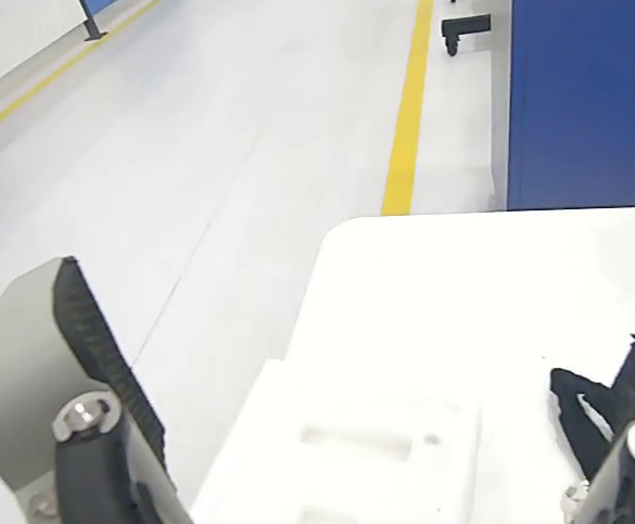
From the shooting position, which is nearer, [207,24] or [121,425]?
[121,425]

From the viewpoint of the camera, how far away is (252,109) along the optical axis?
2.543 m

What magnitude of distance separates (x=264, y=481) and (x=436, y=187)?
4.857ft

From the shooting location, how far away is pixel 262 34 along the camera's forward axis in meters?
3.380

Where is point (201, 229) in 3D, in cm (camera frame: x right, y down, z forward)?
(-40.1, -11.2, 186.6)

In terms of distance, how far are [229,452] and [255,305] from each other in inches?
43.15

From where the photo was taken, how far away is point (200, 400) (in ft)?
4.294

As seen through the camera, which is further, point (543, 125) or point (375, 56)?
point (375, 56)

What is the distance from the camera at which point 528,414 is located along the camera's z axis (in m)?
0.433

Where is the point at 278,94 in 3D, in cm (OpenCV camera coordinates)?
(-18.9, -81.8, 260.1)

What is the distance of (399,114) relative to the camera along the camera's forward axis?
2.195 metres

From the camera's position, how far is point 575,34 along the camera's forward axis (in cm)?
95.6

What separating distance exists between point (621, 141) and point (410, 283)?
0.805 meters

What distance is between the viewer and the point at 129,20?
4261 mm

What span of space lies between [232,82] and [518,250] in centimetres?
253.2

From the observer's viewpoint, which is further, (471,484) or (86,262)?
(86,262)

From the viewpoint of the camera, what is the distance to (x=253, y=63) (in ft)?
9.857

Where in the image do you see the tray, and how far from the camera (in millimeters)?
(365,456), 407 millimeters

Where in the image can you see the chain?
[583,401]
